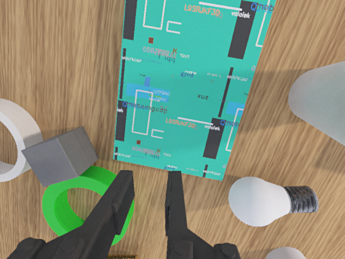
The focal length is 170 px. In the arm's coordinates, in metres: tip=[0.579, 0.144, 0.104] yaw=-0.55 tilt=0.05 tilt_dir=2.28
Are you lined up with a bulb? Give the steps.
Bulb: at (269, 200)
Spot straight below the gripper: (165, 142)
Offset right in the image ≈ 0.098 m
Offset up in the image ≈ -0.043 m
Image right, in the arm's axes = (cos(yaw), sin(yaw)) = (cos(-0.55), sin(-0.55)) = (0.853, -0.523)
Image up, in the arm's axes = (-sin(yaw), cos(yaw)) = (0.523, 0.853)
Move = offset right × image right + offset up × image up = 0.098 × (0.853, -0.523) + (-0.043) × (0.523, 0.853) = (0.061, -0.088) m
Goal = tip + move = (0.579, 0.144) + (0.061, -0.088) = (0.640, 0.056) m
Length of the move = √(0.061² + (-0.088)²) = 0.107 m
Lined up (within 0.02 m)? 0.107 ≥ 0.02, so no
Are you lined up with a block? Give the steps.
Block: at (61, 156)
Spot straight below the gripper: (165, 142)
Offset right in the image ≈ -0.095 m
Offset up in the image ≈ -0.006 m
Image right, in the arm's axes = (cos(yaw), sin(yaw)) = (cos(-0.55), sin(-0.55)) = (0.853, -0.523)
Image up, in the arm's axes = (-sin(yaw), cos(yaw)) = (0.523, 0.853)
Move = offset right × image right + offset up × image up = -0.095 × (0.853, -0.523) + (-0.006) × (0.523, 0.853) = (-0.084, 0.045) m
Goal = tip + move = (0.579, 0.144) + (-0.084, 0.045) = (0.495, 0.189) m
Length of the move = √((-0.084)² + 0.045²) = 0.095 m
Lined up (within 0.02 m)? 0.095 ≥ 0.02, so no
